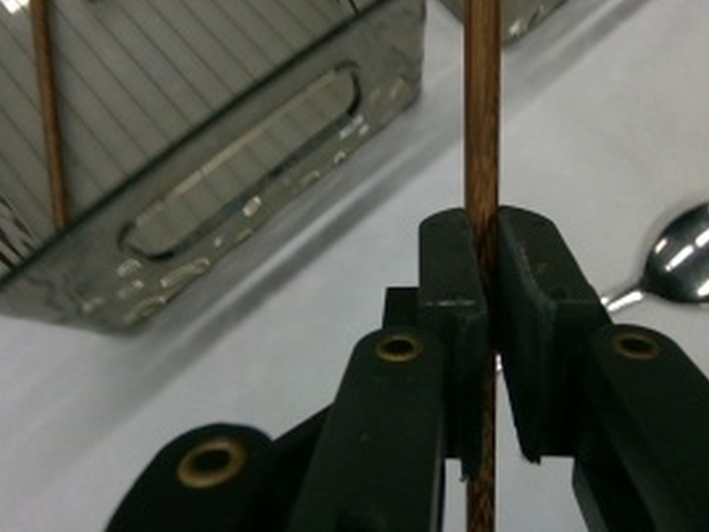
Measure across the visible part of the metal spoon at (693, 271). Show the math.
True size ≈ 3.0 cm
Edges: (670, 225), (708, 301)
Size in pixels = sqrt((708 - 670)^2 + (301 - 225)^2) = 85 px
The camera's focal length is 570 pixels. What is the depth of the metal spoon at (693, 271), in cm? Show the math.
Depth = focal length * true size / size in pixels = 570 * 3.0 / 85 = 20.1 cm
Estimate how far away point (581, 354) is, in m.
0.07
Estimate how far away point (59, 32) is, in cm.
23.6
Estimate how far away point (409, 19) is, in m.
0.18
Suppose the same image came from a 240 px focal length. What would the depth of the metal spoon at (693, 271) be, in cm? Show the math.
Depth = focal length * true size / size in pixels = 240 * 3.0 / 85 = 8.5 cm
